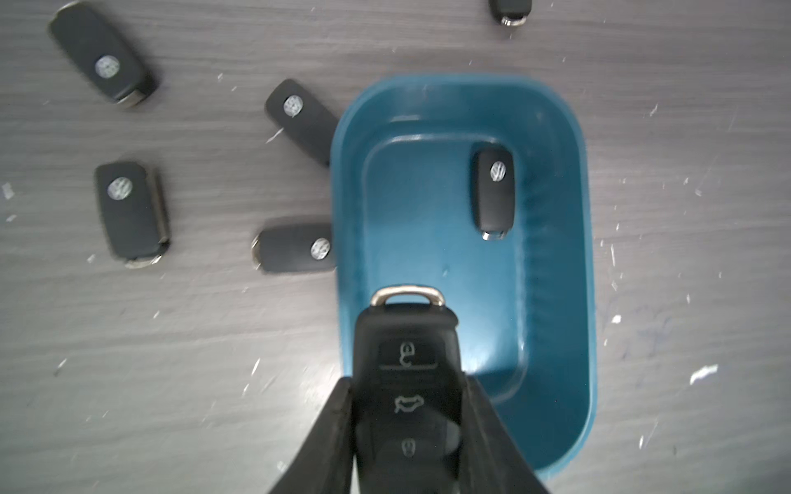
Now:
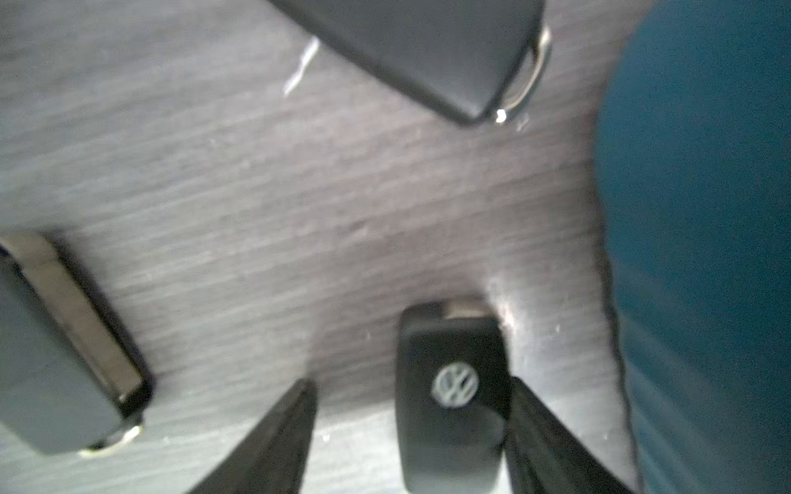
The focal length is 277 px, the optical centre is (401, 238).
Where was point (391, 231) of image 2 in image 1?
[291, 200]
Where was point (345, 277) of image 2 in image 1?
[268, 215]
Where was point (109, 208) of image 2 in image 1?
[181, 168]
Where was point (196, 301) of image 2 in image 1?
[202, 212]
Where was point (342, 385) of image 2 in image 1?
[256, 263]
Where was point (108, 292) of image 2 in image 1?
[166, 200]
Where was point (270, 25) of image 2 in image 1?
[263, 124]
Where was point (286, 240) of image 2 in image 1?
[248, 195]
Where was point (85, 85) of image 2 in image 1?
[191, 126]
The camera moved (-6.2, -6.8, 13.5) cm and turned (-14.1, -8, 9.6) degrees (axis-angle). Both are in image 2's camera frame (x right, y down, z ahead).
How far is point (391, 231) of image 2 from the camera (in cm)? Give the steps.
Match in image 1: (291, 200)
Lens distortion: small
With the camera's turn undone = (291, 200) rotated by (14.1, 8, -9.6) degrees = (318, 147)
Disparity in y = 147 - 231 = -84 px
Pixels from centre = 147 - 238 = -91 px
Depth = (focal length × move down - pixels from centre × move ahead) / disparity = (277 × (-6.8) - (-91) × 13.5) / (-84) = (-1883.6 - (-1228.5)) / (-84) = -655.1 / (-84) = 7.8 cm
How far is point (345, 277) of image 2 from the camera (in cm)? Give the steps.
Match in image 1: (268, 215)
Lens distortion: small
With the camera's turn undone = (268, 215) rotated by (14.1, 8, -9.6) degrees = (301, 167)
Disparity in y = 167 - 277 = -110 px
Pixels from centre = 167 - 238 = -71 px
Depth = (focal length × move down - pixels from centre × move ahead) / disparity = (277 × (-6.8) - (-71) × 13.5) / (-110) = (-1883.6 - (-958.5)) / (-110) = -925.1 / (-110) = 8.4 cm
